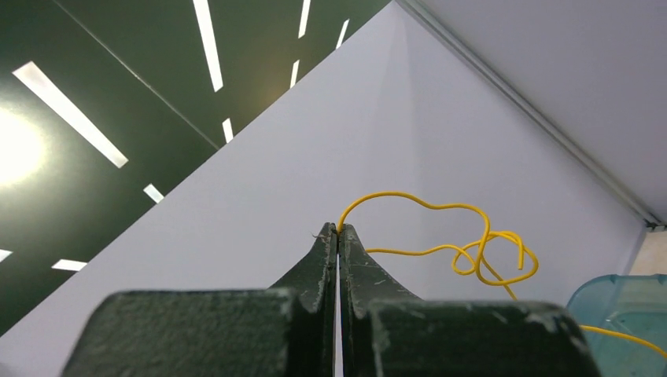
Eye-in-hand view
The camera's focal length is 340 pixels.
Of the spot at (509, 78) and the spot at (98, 23), the one sitting further away is the spot at (98, 23).
Looking through the camera, the spot at (237, 100) is about 271cm away.
In this photo, of the spot at (438, 260) and the spot at (450, 105), the one closer to the camera is the spot at (438, 260).
